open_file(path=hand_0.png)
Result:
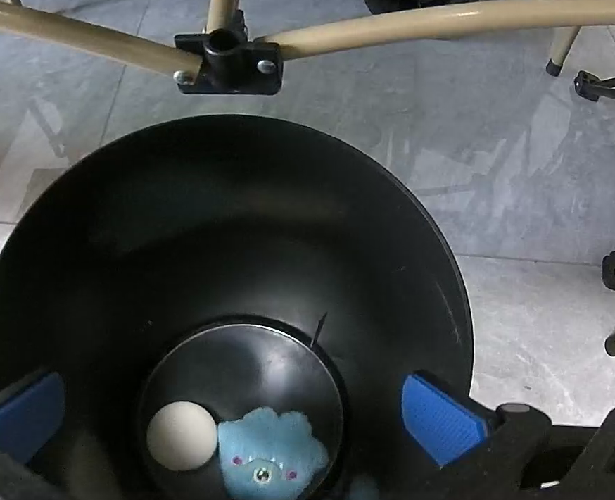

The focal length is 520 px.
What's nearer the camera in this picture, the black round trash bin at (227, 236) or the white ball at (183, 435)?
black round trash bin
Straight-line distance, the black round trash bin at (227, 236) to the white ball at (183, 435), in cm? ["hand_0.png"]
19.0
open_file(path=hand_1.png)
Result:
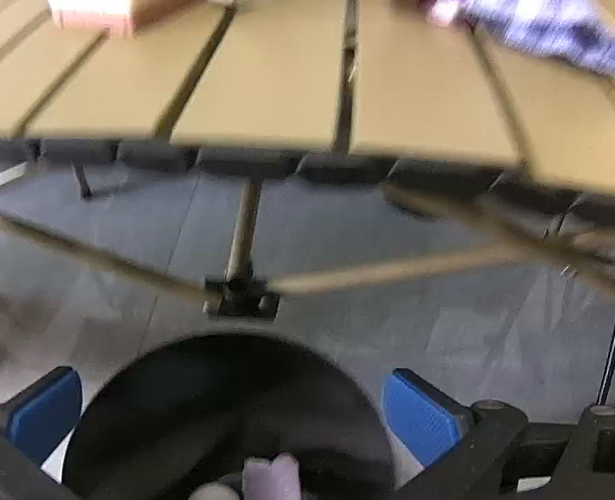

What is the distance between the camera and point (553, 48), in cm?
20.5
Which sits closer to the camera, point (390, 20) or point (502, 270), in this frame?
point (390, 20)
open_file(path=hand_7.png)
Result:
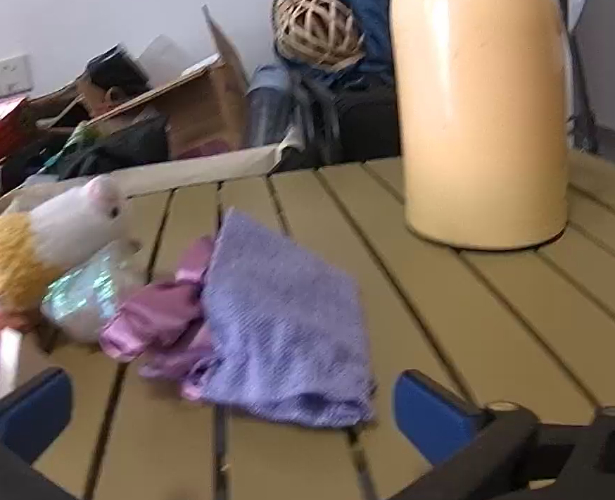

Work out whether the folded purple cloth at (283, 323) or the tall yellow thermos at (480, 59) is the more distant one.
tall yellow thermos
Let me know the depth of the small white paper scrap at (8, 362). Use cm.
25.0
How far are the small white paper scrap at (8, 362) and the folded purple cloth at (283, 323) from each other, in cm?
15.4
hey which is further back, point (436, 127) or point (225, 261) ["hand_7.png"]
point (436, 127)
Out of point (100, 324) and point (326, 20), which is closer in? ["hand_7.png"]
point (100, 324)
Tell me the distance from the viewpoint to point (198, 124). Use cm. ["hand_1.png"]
17.0
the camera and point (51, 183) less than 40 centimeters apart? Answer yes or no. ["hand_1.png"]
No.
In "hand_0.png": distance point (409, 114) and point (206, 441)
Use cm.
45.6
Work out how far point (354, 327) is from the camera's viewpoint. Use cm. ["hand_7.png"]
28.7
